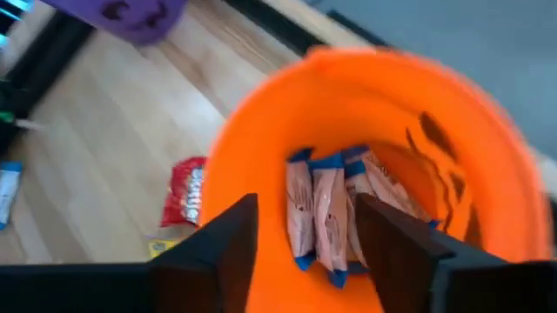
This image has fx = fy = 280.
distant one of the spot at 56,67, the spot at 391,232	The spot at 56,67.
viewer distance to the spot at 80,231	33.7 cm.
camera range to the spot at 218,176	15.4 cm.
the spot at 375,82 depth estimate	14.7 cm.
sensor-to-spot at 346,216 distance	19.9 cm.
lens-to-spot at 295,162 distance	20.9 cm.
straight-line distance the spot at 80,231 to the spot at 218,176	28.9 cm.
